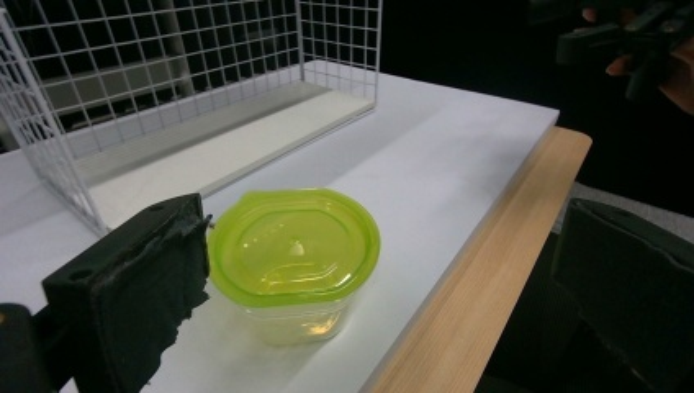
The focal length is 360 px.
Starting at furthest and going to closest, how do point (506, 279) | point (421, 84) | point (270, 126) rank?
point (421, 84)
point (270, 126)
point (506, 279)

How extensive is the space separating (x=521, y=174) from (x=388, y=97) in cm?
26.1

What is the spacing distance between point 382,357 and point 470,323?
81mm

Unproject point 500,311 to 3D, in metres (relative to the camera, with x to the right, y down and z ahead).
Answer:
(0.117, 0.088, 0.271)

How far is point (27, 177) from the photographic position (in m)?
0.376

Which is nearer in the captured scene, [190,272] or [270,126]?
[190,272]

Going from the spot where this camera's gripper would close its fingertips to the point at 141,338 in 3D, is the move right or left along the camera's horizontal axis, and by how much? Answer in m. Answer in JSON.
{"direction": "left", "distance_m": 0.047}

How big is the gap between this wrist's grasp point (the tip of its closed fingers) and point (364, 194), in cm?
25.2

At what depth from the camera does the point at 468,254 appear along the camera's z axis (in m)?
0.312

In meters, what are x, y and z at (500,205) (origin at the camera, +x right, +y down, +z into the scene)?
(0.160, 0.009, 0.371)

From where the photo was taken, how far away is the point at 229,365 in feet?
0.702

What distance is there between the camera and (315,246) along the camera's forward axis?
0.214 meters

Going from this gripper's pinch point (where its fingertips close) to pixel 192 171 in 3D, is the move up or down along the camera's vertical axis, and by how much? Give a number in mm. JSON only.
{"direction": "up", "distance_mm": 34}

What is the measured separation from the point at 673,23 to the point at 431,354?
30.3 cm

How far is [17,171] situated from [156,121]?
0.504 feet

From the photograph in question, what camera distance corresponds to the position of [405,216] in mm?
334

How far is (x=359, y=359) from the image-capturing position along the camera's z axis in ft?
0.717

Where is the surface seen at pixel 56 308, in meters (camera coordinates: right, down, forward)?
(-0.045, 0.017, 0.055)

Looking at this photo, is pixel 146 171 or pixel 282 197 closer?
pixel 282 197

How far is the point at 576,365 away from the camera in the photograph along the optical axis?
0.287 m

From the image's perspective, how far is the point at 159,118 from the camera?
47.8 cm

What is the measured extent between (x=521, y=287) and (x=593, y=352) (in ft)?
0.237

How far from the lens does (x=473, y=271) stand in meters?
0.304

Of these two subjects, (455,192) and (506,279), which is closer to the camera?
(506,279)

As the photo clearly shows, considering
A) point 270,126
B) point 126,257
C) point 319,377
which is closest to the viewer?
point 126,257

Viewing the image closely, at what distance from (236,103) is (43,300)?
34.9 centimetres

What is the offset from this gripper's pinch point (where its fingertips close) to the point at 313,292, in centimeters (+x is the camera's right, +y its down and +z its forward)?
(-2.7, 4.2, 7.1)
